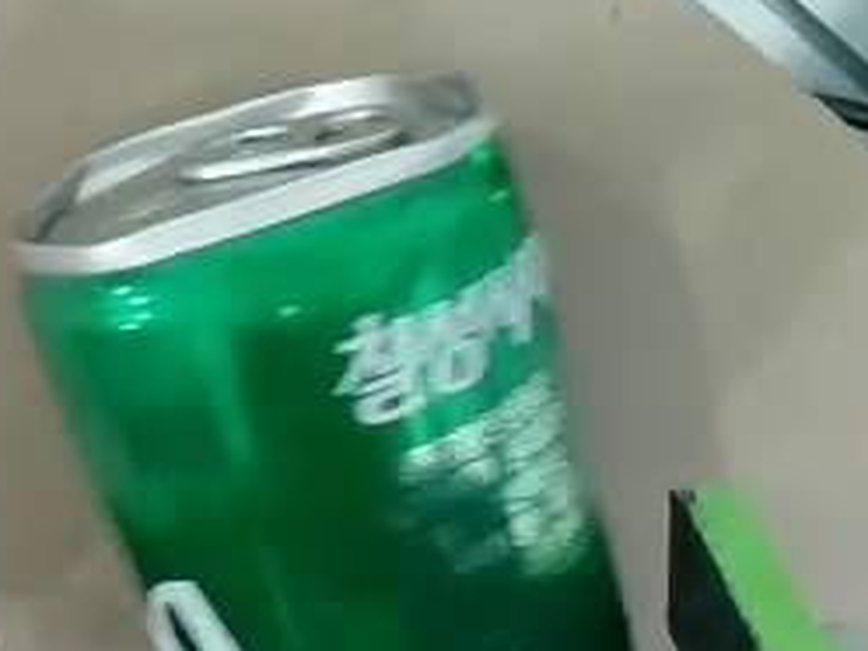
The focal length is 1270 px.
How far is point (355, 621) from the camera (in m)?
0.097
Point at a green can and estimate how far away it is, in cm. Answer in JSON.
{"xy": [358, 474], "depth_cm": 9.5}
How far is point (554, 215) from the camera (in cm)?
14.4
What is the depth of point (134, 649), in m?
0.144
